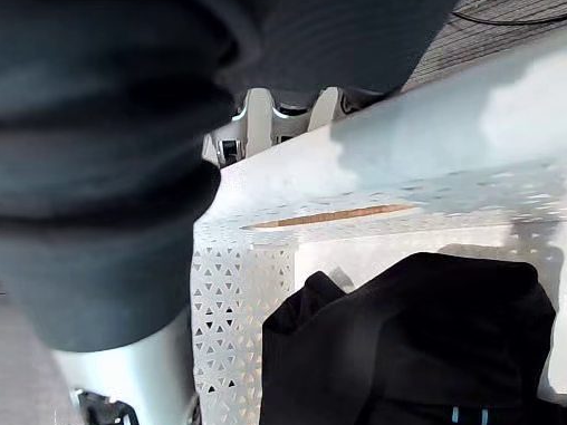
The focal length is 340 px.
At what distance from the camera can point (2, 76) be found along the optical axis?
0.104 ft

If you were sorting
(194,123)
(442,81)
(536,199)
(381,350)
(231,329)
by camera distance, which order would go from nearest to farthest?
1. (194,123)
2. (442,81)
3. (536,199)
4. (381,350)
5. (231,329)

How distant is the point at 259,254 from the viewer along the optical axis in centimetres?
29.4

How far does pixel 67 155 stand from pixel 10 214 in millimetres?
13

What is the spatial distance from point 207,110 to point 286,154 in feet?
0.240

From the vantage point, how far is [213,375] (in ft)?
0.830

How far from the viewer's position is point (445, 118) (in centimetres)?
6.3

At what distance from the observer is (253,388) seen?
260 millimetres

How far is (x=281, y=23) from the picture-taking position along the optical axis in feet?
0.156

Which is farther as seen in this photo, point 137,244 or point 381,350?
point 381,350

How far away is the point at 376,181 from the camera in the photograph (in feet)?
0.312

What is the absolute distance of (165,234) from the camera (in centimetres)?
5.2

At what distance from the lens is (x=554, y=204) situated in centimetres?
10.8

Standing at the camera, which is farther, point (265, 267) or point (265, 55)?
point (265, 267)

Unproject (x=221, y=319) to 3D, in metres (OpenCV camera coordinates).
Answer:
(-0.048, 0.084, 0.259)

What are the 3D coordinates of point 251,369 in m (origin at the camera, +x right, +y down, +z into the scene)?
(-0.025, 0.126, 0.264)

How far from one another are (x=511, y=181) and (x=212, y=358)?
0.242m

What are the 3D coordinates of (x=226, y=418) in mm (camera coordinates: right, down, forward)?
(-42, 153, 244)

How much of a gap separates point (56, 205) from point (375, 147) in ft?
0.221

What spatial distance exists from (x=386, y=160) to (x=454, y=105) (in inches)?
0.87

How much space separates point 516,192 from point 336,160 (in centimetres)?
4.7

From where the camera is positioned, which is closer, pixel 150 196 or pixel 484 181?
pixel 150 196

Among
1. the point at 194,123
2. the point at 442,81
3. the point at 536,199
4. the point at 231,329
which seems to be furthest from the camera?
the point at 231,329
